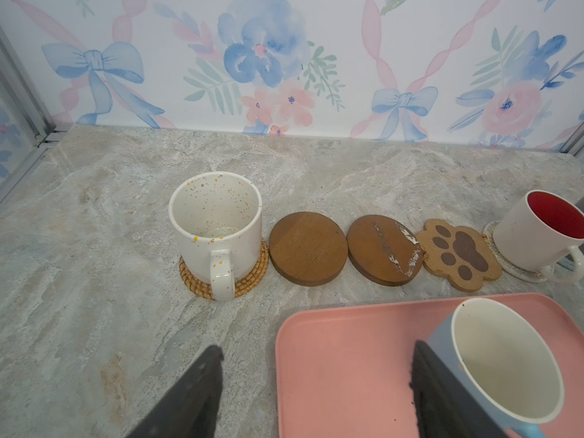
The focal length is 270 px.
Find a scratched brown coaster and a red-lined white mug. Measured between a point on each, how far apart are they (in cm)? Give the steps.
Scratched brown coaster: at (383, 254), depth ≈ 37.0 cm
Red-lined white mug: at (532, 236), depth ≈ 36.4 cm
Offset across the image ≈ 20.3 cm
Depth offset = 37.0 − 36.4 = 0.6 cm
Total distance = √(offset across the image² + depth offset²) = √(20.3² + 0.6²) = 20.3 cm
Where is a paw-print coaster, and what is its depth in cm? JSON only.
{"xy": [460, 254], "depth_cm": 39.8}
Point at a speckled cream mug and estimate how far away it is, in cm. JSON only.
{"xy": [215, 224], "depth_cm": 34.4}
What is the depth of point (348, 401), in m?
0.258
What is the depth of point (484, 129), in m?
0.640
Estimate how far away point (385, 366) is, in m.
0.283
